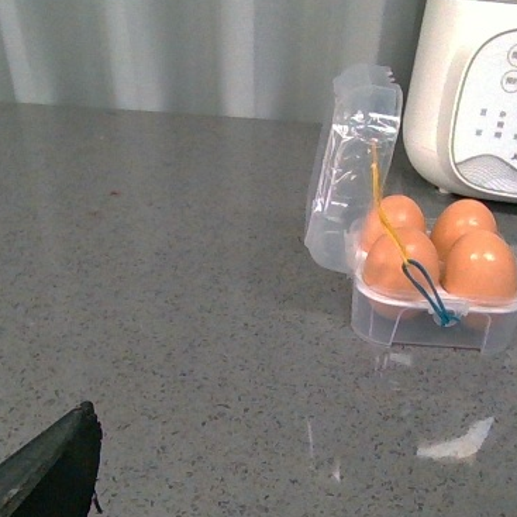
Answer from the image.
How distant is the egg @ <481, 272> from the gripper fingertips? 0.232 m
